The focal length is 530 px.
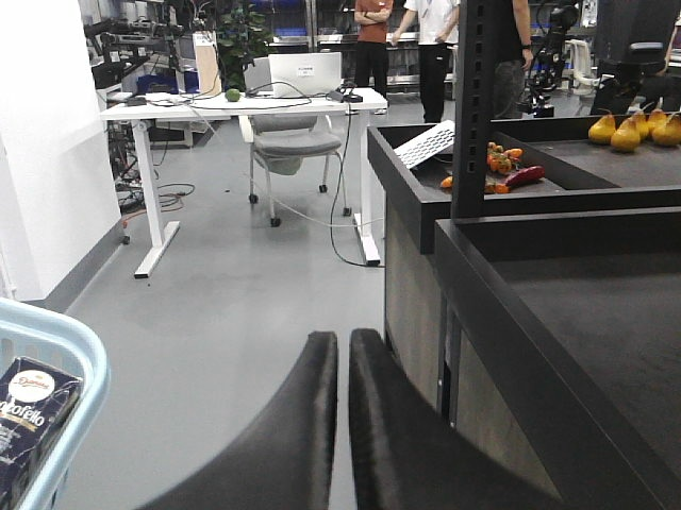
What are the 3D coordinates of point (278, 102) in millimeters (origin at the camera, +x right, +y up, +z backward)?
(-270, 616, -2411)

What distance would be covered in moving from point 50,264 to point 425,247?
5.697 ft

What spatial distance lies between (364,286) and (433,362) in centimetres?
116.2

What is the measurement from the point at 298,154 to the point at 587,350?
2.499 metres

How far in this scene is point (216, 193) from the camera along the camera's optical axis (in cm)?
372.0

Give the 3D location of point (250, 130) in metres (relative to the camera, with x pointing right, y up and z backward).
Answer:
(-0.524, 0.647, -3.187)

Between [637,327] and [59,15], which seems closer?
[637,327]

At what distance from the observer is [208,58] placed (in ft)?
8.676

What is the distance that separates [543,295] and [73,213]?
2192 millimetres

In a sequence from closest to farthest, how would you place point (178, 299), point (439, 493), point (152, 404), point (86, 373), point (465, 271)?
1. point (439, 493)
2. point (86, 373)
3. point (465, 271)
4. point (152, 404)
5. point (178, 299)

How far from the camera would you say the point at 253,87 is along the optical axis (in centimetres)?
278.3

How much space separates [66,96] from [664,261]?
2367 mm

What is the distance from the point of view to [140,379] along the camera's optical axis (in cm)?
175.8

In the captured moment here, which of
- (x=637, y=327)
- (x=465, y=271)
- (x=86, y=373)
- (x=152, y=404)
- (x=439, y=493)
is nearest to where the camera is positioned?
(x=439, y=493)

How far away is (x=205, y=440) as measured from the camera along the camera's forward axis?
4.898 ft

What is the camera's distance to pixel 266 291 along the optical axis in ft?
7.601

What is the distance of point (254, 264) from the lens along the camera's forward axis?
2.596 m

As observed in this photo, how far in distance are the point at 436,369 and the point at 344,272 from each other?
134.8 cm

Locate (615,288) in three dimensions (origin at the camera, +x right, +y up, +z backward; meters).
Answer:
(0.390, -0.073, -0.744)

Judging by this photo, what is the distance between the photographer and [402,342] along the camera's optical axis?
59.76 inches

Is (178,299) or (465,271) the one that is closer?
(465,271)

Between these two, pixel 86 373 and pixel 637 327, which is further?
pixel 637 327

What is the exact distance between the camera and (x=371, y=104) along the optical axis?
91.82 inches
